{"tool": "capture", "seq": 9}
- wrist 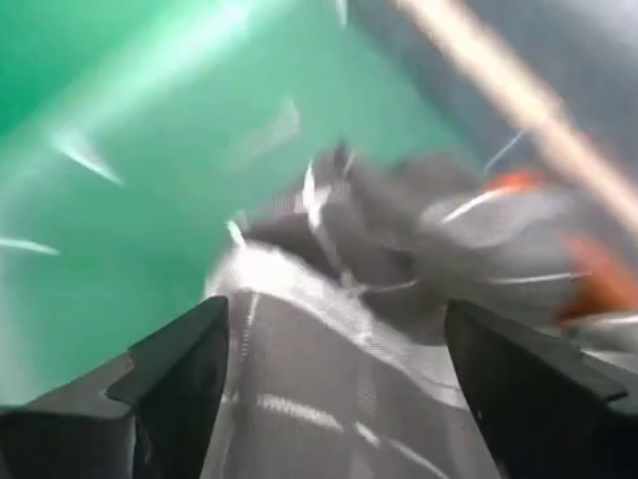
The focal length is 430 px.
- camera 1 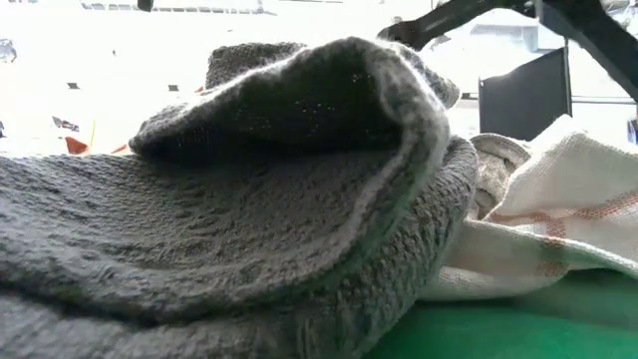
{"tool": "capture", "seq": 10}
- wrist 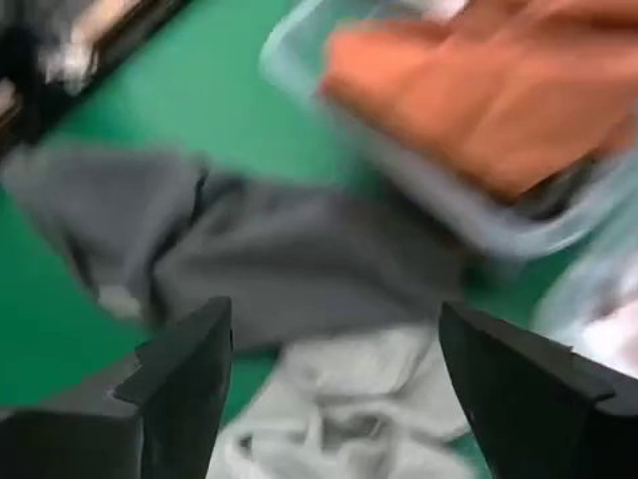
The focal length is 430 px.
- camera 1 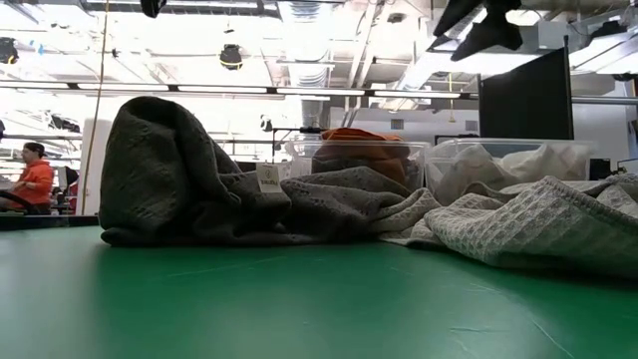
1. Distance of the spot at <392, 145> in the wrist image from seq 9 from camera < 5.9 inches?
no
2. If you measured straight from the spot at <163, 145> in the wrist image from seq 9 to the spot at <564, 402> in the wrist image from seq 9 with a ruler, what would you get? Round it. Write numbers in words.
eleven inches
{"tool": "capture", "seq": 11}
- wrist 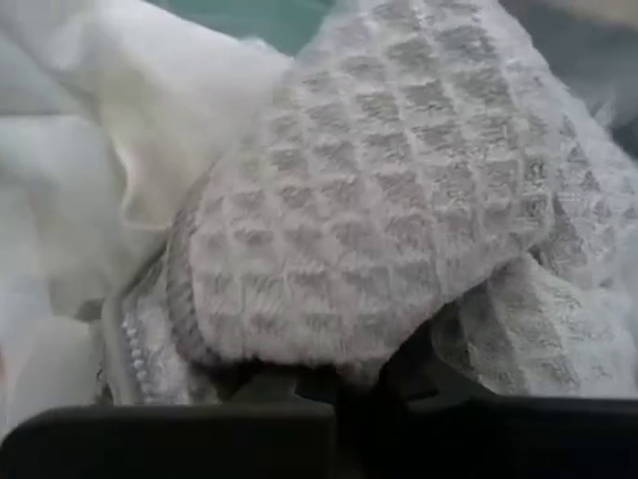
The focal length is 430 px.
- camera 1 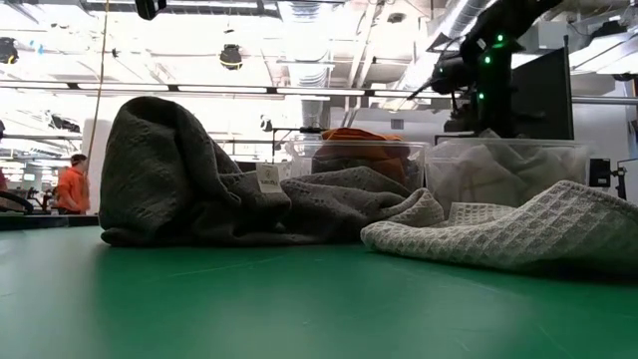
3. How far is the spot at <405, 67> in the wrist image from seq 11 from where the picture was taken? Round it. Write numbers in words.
four inches
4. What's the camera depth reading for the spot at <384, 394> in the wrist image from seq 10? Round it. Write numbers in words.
thirteen inches
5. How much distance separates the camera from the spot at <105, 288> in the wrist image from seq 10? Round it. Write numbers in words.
seventeen inches
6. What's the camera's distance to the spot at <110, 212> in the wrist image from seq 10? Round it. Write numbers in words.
seventeen inches
